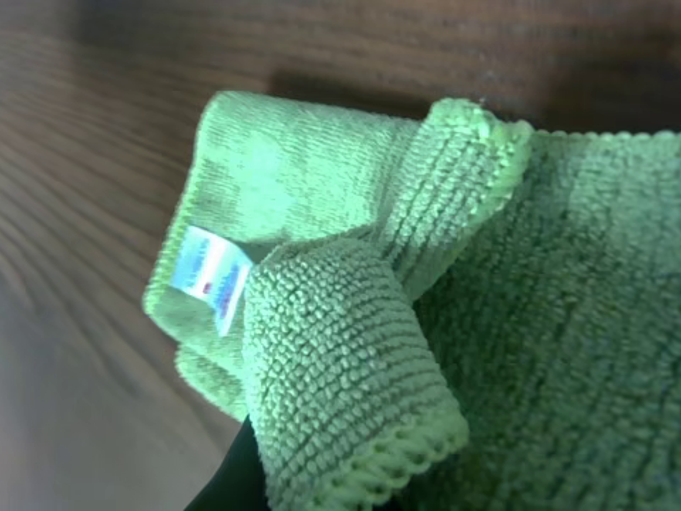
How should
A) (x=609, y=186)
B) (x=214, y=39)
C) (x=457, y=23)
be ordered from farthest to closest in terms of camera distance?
1. (x=214, y=39)
2. (x=457, y=23)
3. (x=609, y=186)

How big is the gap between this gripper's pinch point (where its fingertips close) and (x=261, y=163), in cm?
6.9

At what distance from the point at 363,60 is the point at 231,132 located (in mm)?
44

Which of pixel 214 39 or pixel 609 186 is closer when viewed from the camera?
pixel 609 186

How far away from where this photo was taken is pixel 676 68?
10.1cm

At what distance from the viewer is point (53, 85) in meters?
0.221

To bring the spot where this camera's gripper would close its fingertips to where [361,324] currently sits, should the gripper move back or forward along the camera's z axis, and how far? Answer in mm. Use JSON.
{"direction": "back", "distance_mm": 24}

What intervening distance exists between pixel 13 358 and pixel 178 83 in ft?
0.616

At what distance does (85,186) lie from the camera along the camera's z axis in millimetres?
206

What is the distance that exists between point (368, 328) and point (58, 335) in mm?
210

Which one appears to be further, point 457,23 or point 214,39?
point 214,39

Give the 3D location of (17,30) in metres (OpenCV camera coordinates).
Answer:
(-0.182, -0.127, 0.240)

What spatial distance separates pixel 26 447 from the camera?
0.236 metres

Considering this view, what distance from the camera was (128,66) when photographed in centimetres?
19.0

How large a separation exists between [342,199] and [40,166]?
19.6cm

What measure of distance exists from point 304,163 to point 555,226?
6.0cm

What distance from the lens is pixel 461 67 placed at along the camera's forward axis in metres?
0.122

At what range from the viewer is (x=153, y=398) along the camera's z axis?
0.182m

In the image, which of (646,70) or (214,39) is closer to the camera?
(646,70)

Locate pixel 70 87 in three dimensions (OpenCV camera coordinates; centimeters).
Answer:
(-13.3, -8.3, 21.3)

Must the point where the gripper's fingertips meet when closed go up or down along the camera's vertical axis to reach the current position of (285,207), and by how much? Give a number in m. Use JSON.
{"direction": "up", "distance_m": 0.047}

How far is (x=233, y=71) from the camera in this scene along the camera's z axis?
160 millimetres

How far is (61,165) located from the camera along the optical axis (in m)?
0.216

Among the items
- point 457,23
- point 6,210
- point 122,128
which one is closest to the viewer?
point 457,23

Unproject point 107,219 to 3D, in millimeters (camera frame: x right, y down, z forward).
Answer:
(-105, -16, 197)

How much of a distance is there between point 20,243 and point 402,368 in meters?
0.255

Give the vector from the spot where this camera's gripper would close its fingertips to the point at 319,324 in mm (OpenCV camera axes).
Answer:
(7, -24, -24)
